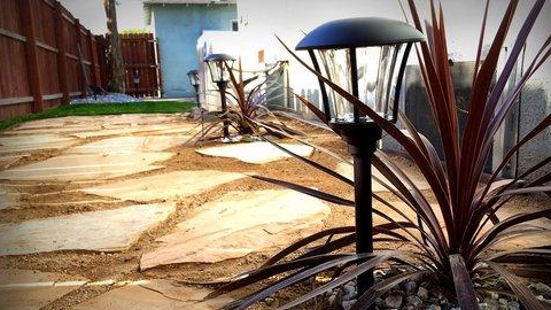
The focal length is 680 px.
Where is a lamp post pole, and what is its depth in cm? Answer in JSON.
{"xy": [363, 185], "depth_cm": 90.2}
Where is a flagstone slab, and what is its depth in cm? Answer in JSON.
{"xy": [240, 226], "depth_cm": 130.3}
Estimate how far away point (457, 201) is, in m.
0.899
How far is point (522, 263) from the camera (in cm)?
100.0
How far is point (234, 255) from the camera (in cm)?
115.5
